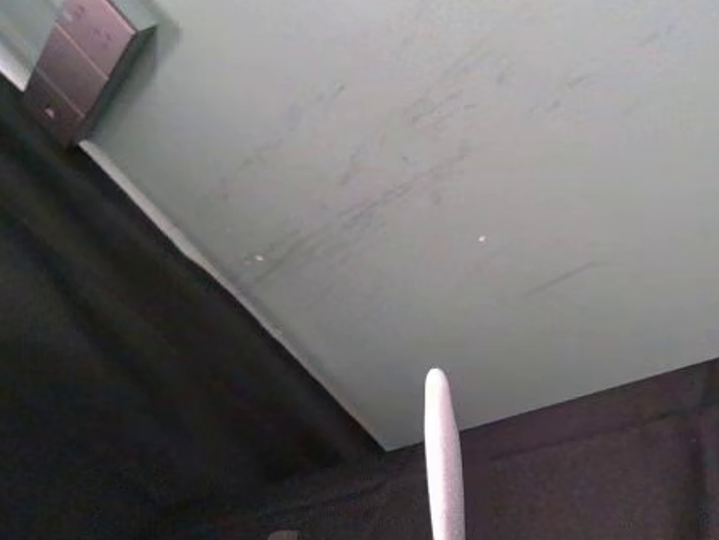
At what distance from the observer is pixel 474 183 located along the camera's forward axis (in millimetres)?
727

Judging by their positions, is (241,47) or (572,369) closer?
(241,47)

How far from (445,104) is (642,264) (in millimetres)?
278

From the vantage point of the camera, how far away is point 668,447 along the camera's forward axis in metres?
0.345

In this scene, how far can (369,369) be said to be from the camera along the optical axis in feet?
3.237

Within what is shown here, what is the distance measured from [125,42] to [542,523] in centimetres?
70.5

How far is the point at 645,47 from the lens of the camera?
575mm

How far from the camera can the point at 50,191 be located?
0.933 metres

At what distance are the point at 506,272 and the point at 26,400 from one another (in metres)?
0.679

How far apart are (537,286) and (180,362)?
0.551 metres

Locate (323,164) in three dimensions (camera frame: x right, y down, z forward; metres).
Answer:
(-0.043, -0.131, 0.804)

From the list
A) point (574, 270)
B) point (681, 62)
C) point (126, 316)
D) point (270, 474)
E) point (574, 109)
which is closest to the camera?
point (681, 62)

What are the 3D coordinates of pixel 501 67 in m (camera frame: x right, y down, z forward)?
(0.142, -0.202, 0.642)

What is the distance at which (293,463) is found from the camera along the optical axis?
3.384 feet

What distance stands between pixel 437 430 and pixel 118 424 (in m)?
0.873

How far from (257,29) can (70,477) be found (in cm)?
66.1

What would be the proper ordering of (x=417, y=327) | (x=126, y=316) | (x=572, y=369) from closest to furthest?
(x=572, y=369), (x=417, y=327), (x=126, y=316)

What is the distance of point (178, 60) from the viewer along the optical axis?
0.811 meters

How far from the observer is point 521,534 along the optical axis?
374 millimetres

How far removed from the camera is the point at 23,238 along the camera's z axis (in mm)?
918

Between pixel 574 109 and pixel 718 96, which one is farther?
pixel 574 109

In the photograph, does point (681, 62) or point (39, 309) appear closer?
point (681, 62)

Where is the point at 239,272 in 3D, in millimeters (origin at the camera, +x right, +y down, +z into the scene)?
(-184, 5, 995)
